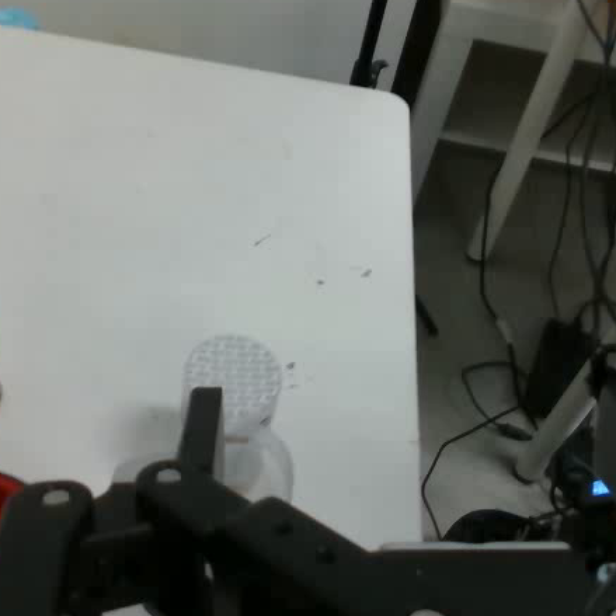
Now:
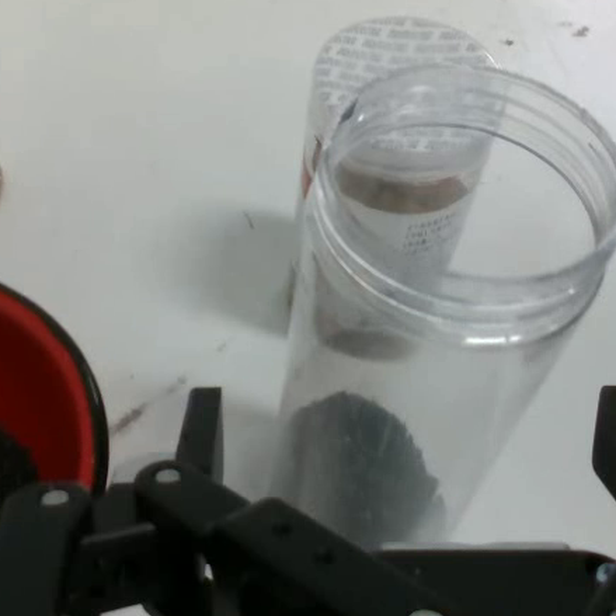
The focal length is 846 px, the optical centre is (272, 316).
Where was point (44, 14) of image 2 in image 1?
[22, 266]
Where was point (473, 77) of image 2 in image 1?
[237, 425]
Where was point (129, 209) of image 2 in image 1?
[81, 408]
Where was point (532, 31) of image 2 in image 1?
[336, 272]
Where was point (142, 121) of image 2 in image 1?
[87, 345]
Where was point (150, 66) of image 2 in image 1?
[92, 304]
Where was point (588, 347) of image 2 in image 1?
[348, 491]
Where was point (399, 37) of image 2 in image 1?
[228, 347]
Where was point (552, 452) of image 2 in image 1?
hidden
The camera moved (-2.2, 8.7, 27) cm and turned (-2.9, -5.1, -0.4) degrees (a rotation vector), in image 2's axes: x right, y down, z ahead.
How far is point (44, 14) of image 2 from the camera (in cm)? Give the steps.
Same point in image 1: (22, 266)
Lens distortion: small
With the camera's turn undone = (22, 266) rotated by (2.9, 5.1, 0.4) degrees = (102, 223)
Disparity in y = 223 - 14 = 209 px
Pixels from centre = 223 - 316 = -93 px
Depth = (focal length × move down - pixels from centre × move ahead) / disparity = (846 × 8.7 - (-93) × 27) / 209 = (7360.2 - (-2511)) / 209 = 9871.2 / 209 = 47.2 cm
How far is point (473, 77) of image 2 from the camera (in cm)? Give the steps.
Same point in image 1: (237, 425)
Lens distortion: small
With the camera's turn undone = (237, 425) rotated by (2.9, 5.1, 0.4) degrees = (312, 382)
Disparity in y = 382 - 77 = 305 px
Pixels from centre = 382 - 316 = 66 px
Depth = (focal length × move down - pixels from centre × move ahead) / disparity = (846 × 8.7 - 66 × 27) / 305 = (7360.2 - 1782) / 305 = 5578.2 / 305 = 18.3 cm
